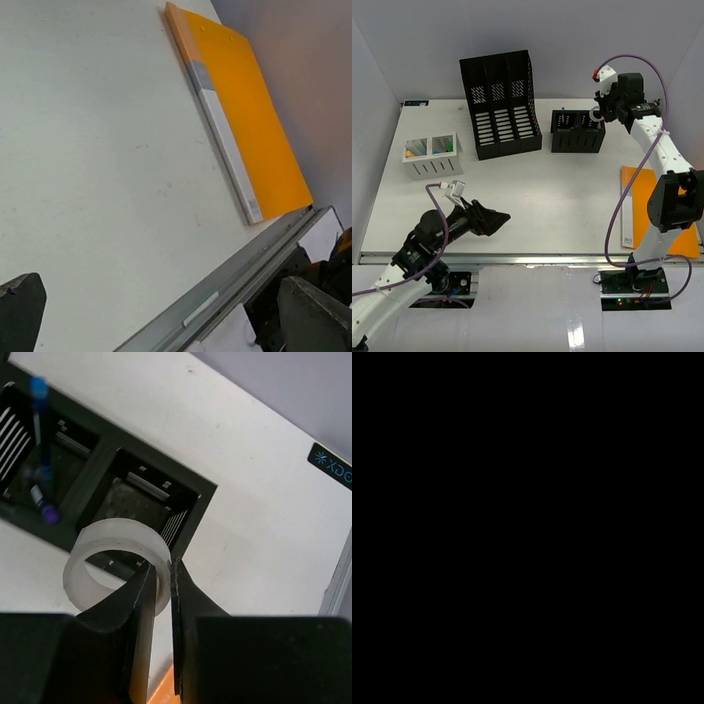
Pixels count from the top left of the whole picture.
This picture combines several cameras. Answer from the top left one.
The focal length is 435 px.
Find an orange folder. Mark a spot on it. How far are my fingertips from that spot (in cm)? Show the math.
Where the fingertips would meet: at (159, 284), depth ≈ 14.9 cm
Orange folder: at (244, 99), depth ≈ 66.3 cm
Ahead = object depth - fingertip depth = 66.3 - 14.9 = 51.4 cm
Right of the fingertips ≈ 11.2 cm
Down from the fingertips ≈ -22.5 cm
Total distance = √(ahead² + right² + down²) = √(51.4² + 11.2² + (-22.5)²) = 57.2 cm
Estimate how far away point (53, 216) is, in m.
0.35
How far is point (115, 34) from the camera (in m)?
0.49
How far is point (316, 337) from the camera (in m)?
0.11
